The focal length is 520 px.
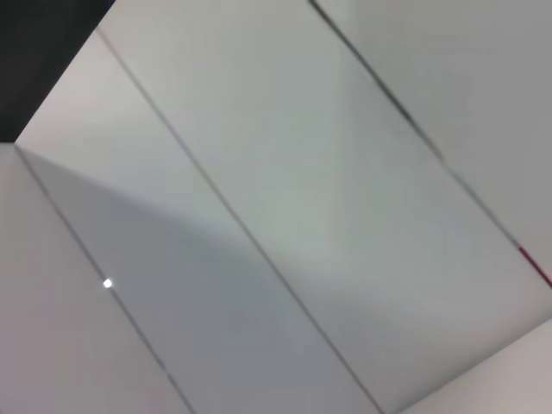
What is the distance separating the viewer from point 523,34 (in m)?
0.630

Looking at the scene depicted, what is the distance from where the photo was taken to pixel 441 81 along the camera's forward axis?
673 millimetres

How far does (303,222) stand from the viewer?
778 millimetres

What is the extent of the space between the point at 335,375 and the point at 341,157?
1.084 feet

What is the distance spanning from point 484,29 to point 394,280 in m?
0.349

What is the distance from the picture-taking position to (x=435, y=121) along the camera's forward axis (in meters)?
0.686

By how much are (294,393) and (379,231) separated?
288 mm

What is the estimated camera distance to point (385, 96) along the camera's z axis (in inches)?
27.67

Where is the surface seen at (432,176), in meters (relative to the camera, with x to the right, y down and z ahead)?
(0.202, -0.043, 0.703)

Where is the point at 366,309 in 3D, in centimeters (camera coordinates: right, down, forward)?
(12.6, 14.9, 77.1)

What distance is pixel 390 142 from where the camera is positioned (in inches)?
28.08

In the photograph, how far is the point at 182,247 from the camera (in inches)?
33.12

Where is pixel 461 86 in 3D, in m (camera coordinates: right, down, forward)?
(0.227, -0.154, 0.666)

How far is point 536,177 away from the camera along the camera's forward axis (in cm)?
66.0

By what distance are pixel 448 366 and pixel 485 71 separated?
408 mm

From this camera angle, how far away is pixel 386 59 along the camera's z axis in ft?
2.265

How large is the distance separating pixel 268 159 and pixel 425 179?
228 mm

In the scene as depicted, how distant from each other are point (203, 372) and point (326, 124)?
437 mm
